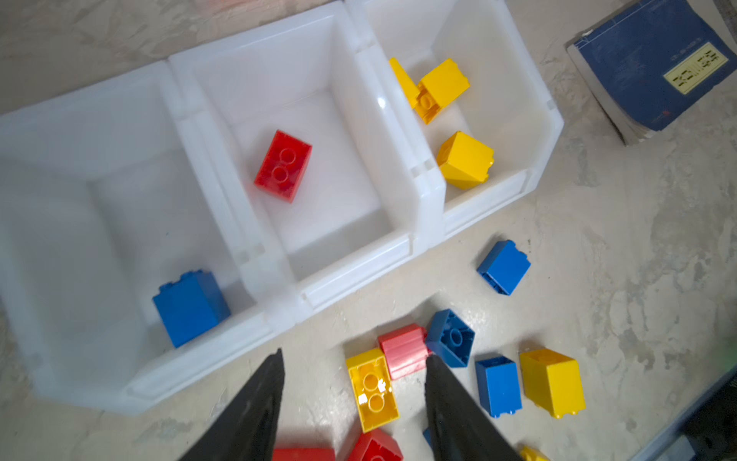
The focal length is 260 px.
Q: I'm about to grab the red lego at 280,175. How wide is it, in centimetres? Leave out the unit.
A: 3.3
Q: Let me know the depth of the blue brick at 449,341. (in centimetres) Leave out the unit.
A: 22.0
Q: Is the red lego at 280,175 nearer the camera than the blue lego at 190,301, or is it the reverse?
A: blue lego
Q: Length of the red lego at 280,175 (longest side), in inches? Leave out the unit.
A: 1.9
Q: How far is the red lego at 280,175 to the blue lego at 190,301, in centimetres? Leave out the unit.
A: 11.0
